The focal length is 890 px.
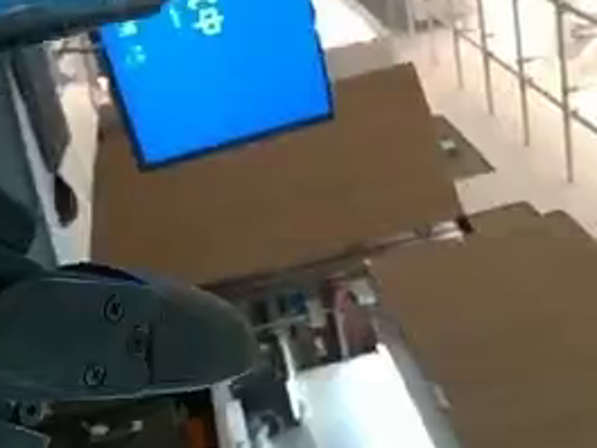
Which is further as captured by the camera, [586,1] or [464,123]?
[464,123]

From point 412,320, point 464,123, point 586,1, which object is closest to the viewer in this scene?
point 412,320

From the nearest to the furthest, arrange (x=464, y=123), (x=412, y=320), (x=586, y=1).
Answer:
(x=412, y=320) → (x=586, y=1) → (x=464, y=123)

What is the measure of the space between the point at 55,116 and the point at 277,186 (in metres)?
2.761

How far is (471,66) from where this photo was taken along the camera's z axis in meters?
5.443

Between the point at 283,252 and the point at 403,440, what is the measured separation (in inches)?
43.06

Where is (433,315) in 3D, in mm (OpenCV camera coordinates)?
(533, 363, 3650)

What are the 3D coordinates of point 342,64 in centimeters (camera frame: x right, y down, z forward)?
(24.7, -91.9, 510.3)

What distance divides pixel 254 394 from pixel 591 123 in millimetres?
2287

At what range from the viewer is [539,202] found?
442.6cm

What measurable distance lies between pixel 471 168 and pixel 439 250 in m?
0.857

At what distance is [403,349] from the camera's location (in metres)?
3.517

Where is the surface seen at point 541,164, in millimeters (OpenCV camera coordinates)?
(1285, -325, 4837)

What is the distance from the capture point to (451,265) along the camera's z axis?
3.971 metres

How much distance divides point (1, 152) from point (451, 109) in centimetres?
461.5

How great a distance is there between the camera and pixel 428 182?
4.213 metres

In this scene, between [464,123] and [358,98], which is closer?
[358,98]

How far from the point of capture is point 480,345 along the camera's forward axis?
3.430m

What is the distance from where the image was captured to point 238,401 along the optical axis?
3.397 meters

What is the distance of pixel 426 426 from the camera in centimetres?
318.1

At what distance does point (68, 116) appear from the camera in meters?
1.656

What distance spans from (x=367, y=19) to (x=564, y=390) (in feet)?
9.693
